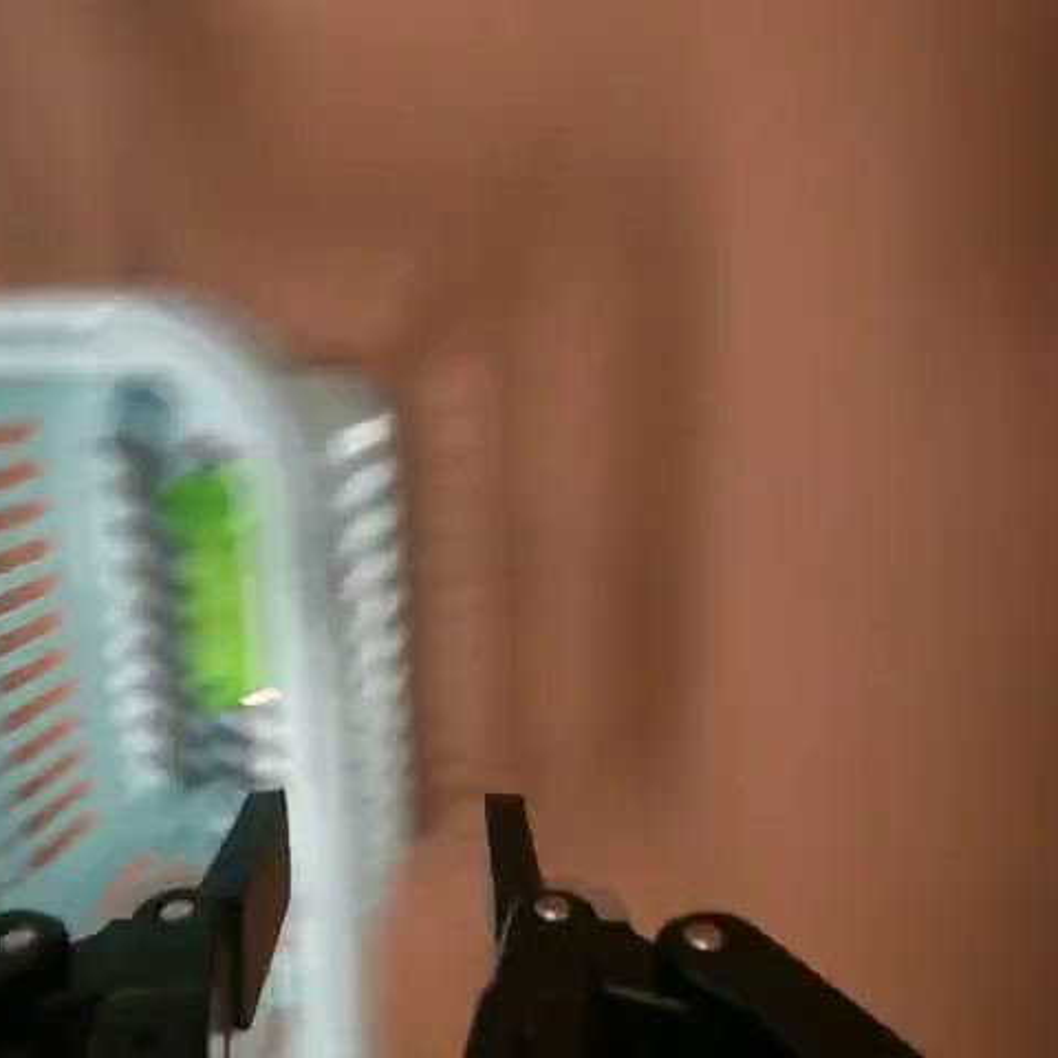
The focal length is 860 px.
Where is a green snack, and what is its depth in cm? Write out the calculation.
Pixel: (208, 519)
Edges: (200, 468), (233, 708)
Apparent size = sqrt((233 - 200)^2 + (708 - 468)^2) = 242 px
Physical size: about 11.7 cm
Depth = focal length * physical size / apparent size = 860 * 11.7 / 242 = 41.6 cm
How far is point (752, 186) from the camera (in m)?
0.330
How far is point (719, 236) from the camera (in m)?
0.338
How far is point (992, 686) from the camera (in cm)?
35.8
